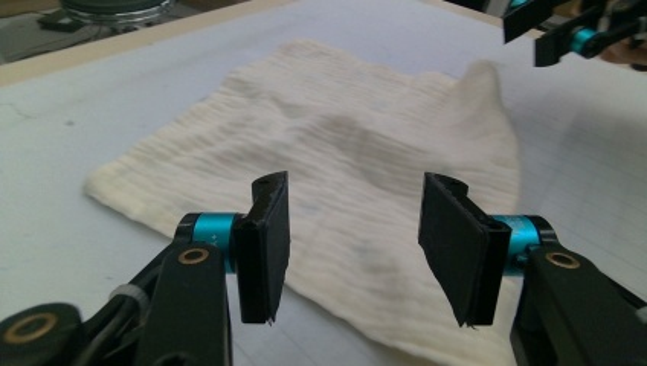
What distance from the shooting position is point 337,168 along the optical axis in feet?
0.822

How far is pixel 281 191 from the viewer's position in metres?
0.089

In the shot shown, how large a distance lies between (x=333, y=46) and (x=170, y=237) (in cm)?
29.8

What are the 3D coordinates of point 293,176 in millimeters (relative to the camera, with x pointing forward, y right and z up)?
(242, -22, 5)

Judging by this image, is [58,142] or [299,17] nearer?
[58,142]

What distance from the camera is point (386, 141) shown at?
0.278 metres

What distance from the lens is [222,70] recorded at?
340 millimetres

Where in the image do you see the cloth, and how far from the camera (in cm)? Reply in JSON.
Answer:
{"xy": [336, 160], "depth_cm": 25.6}

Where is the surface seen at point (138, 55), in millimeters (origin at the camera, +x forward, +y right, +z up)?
(350, -197, 136)

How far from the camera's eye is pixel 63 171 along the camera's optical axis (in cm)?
22.9

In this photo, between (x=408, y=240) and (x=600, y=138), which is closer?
(x=408, y=240)

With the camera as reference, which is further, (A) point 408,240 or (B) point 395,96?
(B) point 395,96

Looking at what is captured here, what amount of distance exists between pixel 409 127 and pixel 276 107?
120mm

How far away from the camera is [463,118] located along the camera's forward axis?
311 millimetres

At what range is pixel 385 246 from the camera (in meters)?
0.205

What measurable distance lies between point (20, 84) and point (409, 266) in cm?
36.8

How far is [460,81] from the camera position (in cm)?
35.9

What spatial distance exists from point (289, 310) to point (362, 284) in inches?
1.69
